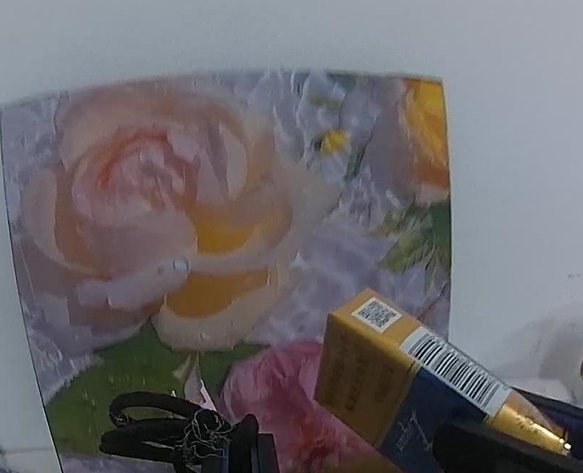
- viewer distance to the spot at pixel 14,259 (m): 0.24
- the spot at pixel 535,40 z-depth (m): 0.34
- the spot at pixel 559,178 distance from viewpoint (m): 0.39
